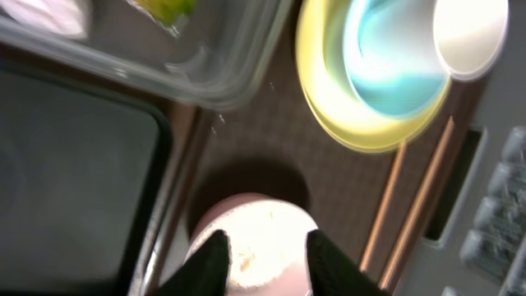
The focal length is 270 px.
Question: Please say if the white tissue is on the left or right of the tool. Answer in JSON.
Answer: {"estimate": "left"}

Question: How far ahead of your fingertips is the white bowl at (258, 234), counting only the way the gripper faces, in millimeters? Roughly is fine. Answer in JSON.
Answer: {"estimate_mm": 122}

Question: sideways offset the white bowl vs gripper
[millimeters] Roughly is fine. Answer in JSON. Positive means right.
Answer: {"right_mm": -7}

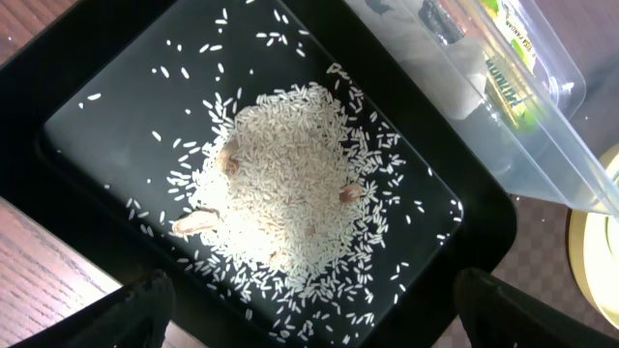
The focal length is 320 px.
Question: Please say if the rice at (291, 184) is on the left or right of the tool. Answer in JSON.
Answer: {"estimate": "left"}

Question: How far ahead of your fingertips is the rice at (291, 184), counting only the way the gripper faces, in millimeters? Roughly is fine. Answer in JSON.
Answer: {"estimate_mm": 114}

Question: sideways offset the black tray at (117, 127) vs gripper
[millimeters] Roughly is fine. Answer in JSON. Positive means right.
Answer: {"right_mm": -114}

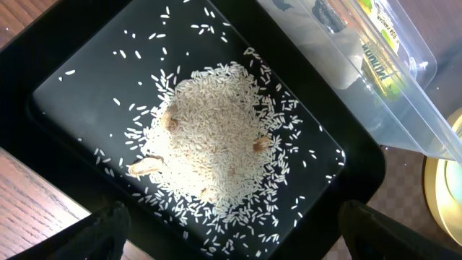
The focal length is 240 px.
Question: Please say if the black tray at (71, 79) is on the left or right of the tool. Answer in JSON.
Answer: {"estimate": "left"}

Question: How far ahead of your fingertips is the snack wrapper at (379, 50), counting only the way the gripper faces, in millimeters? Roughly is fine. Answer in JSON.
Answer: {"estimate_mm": 73}

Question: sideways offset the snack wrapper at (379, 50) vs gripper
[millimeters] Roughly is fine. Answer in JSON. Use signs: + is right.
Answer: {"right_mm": 87}

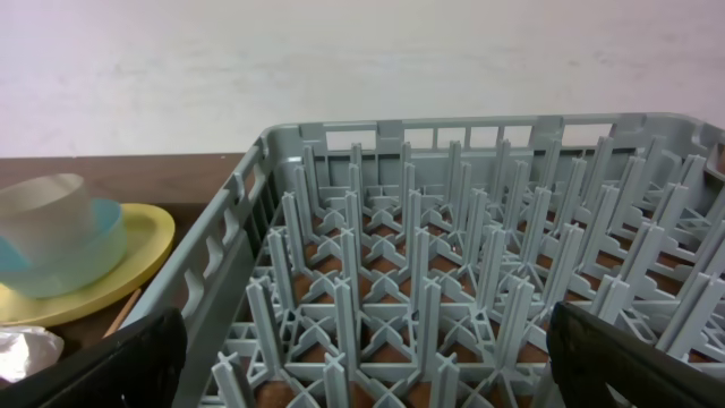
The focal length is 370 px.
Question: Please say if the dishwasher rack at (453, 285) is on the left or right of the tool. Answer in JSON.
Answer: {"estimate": "right"}

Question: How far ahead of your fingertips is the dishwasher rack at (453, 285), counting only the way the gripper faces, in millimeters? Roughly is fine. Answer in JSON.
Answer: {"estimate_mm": 186}

